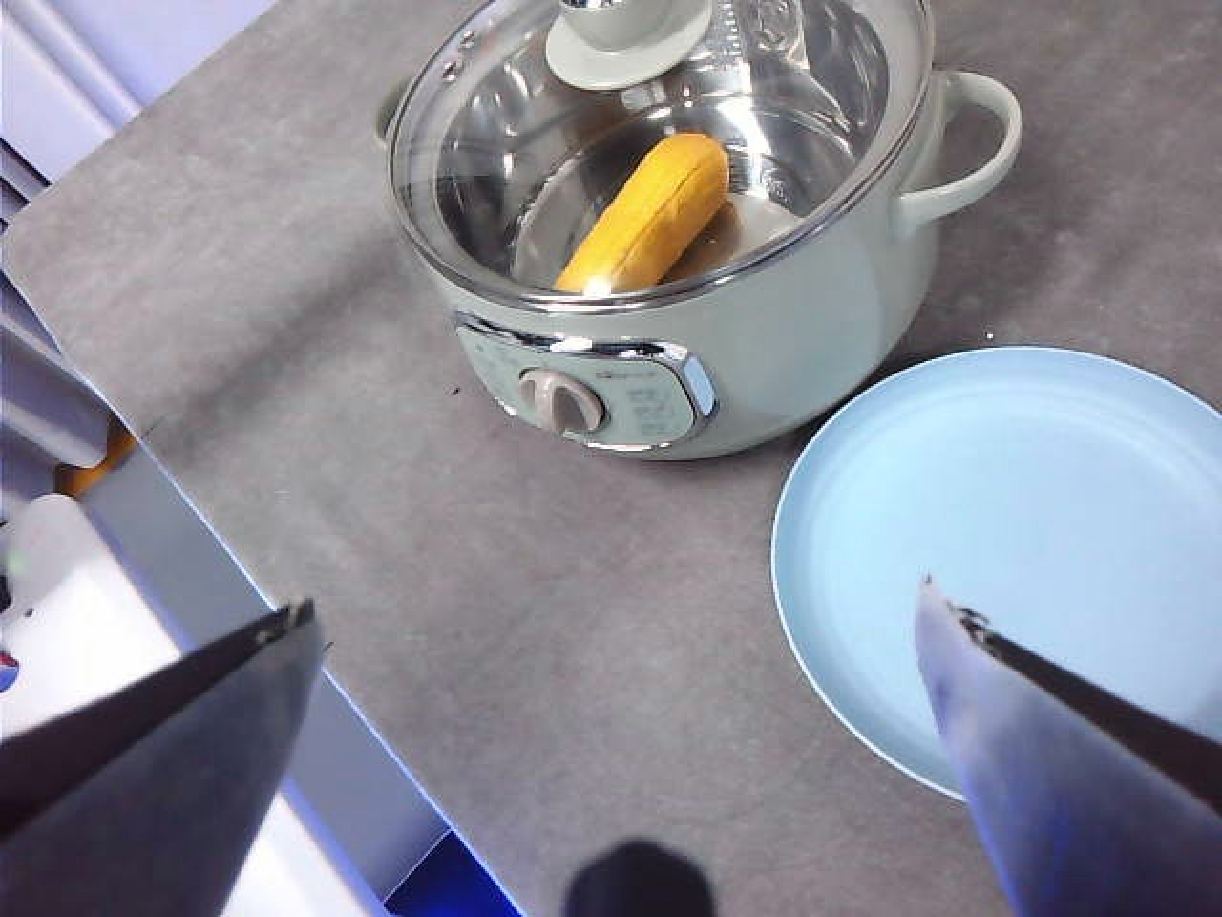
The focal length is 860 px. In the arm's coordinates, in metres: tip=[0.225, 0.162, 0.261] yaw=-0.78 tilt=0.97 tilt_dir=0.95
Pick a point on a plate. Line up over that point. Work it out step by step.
Plate: at (1041, 478)
Going straight down, the gripper lands at: (760, 865)
Error right in the image ≈ 0.134 m
Error up in the image ≈ 0.148 m
Image right, in the arm's axes = (cos(yaw), sin(yaw)) = (cos(-0.78), sin(-0.78)) = (0.711, -0.703)
Image up, in the arm's axes = (-sin(yaw), cos(yaw)) = (0.703, 0.711)
Move = error right × image right + error up × image up = 0.134 × (0.711, -0.703) + 0.148 × (0.703, 0.711) = (0.199, 0.011) m
New position = tip + move = (0.225, 0.162) + (0.199, 0.011) = (0.424, 0.173) m
Distance to move = √(0.199² + 0.011²) = 0.199 m
Lined up already (within 0.02 m)? 0.199 ≥ 0.02, so no
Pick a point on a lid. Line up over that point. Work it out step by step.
Lid: at (510, 157)
Going straight down, the gripper lands at: (760, 865)
Error right in the image ≈ -0.097 m
Error up in the image ≈ 0.325 m
Image right, in the arm's axes = (cos(yaw), sin(yaw)) = (cos(-0.78), sin(-0.78)) = (0.711, -0.703)
Image up, in the arm's axes = (-sin(yaw), cos(yaw)) = (0.703, 0.711)
Move = error right × image right + error up × image up = -0.097 × (0.711, -0.703) + 0.325 × (0.703, 0.711) = (0.160, 0.299) m
New position = tip + move = (0.225, 0.162) + (0.160, 0.299) = (0.385, 0.461) m
Distance to move = √(0.160² + 0.299²) = 0.339 m
Lined up already (within 0.02 m)? 0.339 ≥ 0.02, so no
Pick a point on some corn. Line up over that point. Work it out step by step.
Corn: at (673, 195)
Going straight down, the gripper lands at: (760, 865)
Error right in the image ≈ -0.012 m
Error up in the image ≈ 0.275 m
Image right, in the arm's axes = (cos(yaw), sin(yaw)) = (cos(-0.78), sin(-0.78)) = (0.711, -0.703)
Image up, in the arm's axes = (-sin(yaw), cos(yaw)) = (0.703, 0.711)
Move = error right × image right + error up × image up = -0.012 × (0.711, -0.703) + 0.275 × (0.703, 0.711) = (0.185, 0.204) m
New position = tip + move = (0.225, 0.162) + (0.185, 0.204) = (0.410, 0.366) m
Distance to move = √(0.185² + 0.204²) = 0.275 m
Lined up already (within 0.02 m)? 0.275 ≥ 0.02, so no
